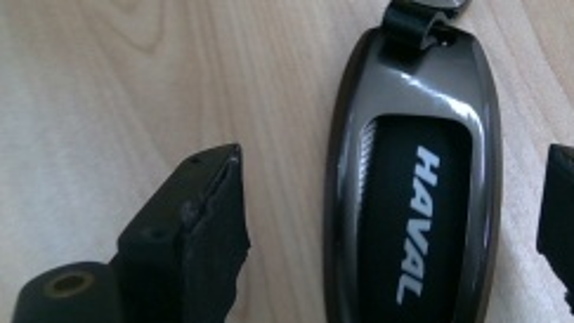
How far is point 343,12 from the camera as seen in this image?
139 millimetres

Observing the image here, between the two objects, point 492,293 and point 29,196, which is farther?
point 29,196

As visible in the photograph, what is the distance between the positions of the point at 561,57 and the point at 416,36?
5.0 cm

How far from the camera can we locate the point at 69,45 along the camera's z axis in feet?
0.495

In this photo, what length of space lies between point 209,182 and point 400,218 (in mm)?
52

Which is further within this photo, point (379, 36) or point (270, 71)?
point (270, 71)

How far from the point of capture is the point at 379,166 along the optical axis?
11.9 centimetres

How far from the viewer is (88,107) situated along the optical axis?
14.8cm

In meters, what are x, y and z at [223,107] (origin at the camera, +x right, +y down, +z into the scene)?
(-0.017, -0.015, 0.142)

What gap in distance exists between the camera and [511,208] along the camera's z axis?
12.7cm

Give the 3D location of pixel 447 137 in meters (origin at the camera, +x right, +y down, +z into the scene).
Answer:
(0.037, -0.005, 0.116)

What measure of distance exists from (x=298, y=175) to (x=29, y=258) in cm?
7.5

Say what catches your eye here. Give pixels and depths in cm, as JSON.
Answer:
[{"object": "dark metal key fob", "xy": [414, 232], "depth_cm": 11.8}]

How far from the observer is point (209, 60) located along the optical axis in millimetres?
144

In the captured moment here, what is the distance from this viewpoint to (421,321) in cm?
11.5

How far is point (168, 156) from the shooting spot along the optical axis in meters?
0.143

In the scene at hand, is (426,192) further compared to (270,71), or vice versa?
(270,71)
